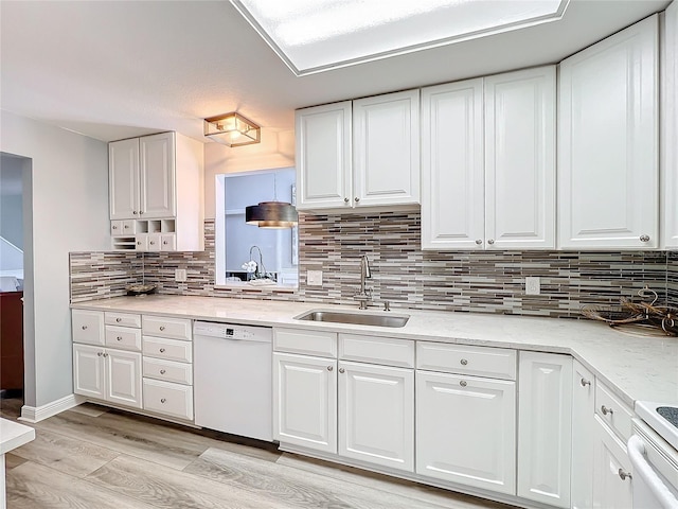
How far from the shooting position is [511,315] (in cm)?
218

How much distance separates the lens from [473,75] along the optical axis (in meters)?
1.91

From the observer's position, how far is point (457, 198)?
1989mm

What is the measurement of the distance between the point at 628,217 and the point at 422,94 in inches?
48.9

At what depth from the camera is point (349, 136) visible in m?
2.21

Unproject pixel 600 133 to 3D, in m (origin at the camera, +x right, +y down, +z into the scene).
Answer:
(1.24, -0.58, 1.61)

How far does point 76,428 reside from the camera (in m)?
2.45

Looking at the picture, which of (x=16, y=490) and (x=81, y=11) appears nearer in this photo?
(x=81, y=11)

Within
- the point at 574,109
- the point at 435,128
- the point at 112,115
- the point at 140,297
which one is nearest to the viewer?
the point at 574,109

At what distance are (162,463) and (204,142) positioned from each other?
2.52 metres

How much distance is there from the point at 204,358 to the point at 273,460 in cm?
78

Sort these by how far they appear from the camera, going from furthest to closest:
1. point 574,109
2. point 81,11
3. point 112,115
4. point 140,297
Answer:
point 140,297, point 112,115, point 574,109, point 81,11

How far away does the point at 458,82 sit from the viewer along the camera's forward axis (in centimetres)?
196

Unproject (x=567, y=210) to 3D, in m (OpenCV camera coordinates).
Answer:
(1.17, -0.23, 1.74)

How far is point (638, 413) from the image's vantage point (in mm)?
971

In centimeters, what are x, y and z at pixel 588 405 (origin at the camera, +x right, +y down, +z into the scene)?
(100, 61, 136)

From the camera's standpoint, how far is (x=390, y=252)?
8.17 feet

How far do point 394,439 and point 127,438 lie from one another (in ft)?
6.02

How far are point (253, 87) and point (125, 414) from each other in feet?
8.59

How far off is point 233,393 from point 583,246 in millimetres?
2194

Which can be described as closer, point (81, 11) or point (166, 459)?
point (81, 11)

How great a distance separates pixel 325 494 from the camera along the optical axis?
5.85ft

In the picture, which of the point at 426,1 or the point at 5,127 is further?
the point at 5,127
